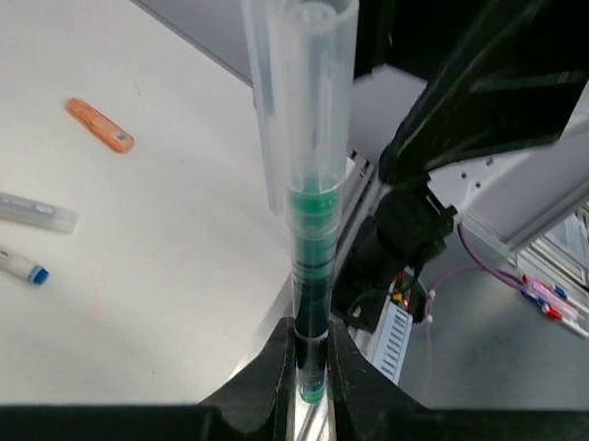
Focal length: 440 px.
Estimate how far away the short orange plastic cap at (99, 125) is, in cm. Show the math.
Real size ≈ 8.9 cm
Endpoints: (68, 100), (129, 149)
Apparent size = √((129 − 68)² + (149 − 100)²) = 78 px
Depth = focal length × real size / apparent size = 440 × 8.9 / 78 = 50.2 cm
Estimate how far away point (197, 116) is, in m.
0.60
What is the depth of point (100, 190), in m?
0.46
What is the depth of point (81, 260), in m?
0.41
